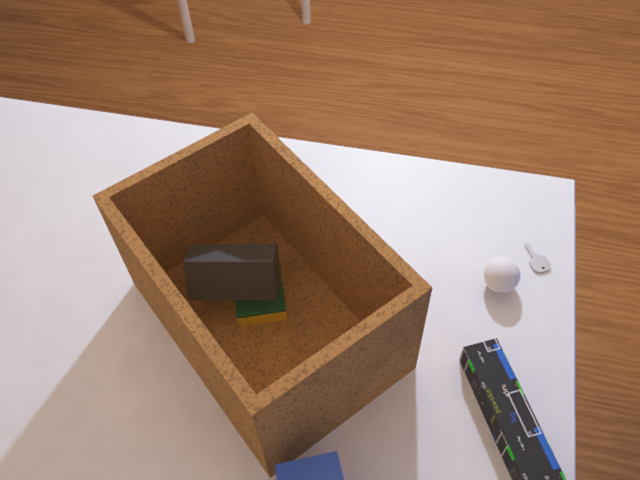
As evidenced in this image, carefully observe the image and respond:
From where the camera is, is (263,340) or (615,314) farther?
(615,314)

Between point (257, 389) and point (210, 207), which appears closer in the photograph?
point (257, 389)

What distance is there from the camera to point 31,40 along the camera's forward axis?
2.120m

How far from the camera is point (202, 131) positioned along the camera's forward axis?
38.36 inches

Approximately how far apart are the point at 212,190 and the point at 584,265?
1086mm

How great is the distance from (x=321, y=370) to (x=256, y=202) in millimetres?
332

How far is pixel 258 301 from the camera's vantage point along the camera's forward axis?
763mm

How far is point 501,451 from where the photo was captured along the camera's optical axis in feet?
2.211

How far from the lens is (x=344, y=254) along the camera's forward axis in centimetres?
70.5

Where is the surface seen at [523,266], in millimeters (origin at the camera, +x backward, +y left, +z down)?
(-817, -254, 33)

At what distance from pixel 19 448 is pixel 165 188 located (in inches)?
12.49

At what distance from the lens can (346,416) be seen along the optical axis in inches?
27.41

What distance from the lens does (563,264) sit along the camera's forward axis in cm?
81.7

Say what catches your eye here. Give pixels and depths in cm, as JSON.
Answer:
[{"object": "key", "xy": [537, 261], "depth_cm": 81.6}]

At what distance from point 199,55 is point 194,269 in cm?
147.5

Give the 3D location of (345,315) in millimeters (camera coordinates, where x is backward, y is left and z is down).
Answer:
(-779, -30, 90)

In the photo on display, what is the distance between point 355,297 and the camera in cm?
74.5

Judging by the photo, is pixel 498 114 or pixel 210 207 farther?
pixel 498 114
